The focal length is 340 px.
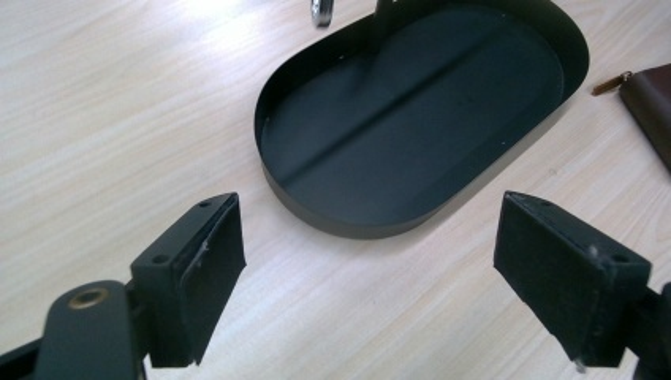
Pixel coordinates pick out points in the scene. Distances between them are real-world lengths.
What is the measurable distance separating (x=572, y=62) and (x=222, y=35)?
0.308 m

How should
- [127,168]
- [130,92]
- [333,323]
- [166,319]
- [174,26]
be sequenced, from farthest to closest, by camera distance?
[174,26], [130,92], [127,168], [333,323], [166,319]

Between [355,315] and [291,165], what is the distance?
0.364 ft

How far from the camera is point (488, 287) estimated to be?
222 mm

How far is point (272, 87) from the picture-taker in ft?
0.828

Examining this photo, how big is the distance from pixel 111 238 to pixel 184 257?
19.3 centimetres

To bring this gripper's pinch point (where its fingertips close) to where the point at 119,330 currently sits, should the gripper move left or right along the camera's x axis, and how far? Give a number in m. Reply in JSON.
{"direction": "left", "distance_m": 0.044}

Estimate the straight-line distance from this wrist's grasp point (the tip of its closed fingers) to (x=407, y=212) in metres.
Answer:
0.133

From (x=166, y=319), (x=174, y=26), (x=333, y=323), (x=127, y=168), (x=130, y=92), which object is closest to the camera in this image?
(x=166, y=319)

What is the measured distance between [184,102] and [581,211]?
0.311 metres

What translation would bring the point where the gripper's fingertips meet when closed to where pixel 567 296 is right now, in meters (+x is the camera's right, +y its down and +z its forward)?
(0.039, 0.015, -0.042)

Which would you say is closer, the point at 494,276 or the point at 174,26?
the point at 494,276

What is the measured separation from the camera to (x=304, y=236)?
0.747ft

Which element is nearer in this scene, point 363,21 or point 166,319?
point 166,319

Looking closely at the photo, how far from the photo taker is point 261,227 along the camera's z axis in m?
0.228

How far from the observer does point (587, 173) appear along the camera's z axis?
0.264 metres

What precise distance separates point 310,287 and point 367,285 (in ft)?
0.118

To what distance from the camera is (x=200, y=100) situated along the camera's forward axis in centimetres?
27.0

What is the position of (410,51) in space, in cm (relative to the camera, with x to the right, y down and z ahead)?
(6.6, -12.3, 30.3)

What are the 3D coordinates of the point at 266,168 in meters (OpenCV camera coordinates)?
(-0.043, -0.014, 0.215)

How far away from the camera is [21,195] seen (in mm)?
229

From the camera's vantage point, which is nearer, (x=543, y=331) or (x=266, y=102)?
(x=543, y=331)

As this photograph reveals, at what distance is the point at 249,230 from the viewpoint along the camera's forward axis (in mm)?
227

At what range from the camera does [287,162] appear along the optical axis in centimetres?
24.9

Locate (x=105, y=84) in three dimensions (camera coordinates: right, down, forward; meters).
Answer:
(-0.183, -0.084, 0.271)

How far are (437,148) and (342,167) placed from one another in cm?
7.6

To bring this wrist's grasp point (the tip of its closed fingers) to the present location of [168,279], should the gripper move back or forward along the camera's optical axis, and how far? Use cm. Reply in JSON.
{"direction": "back", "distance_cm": 5.1}
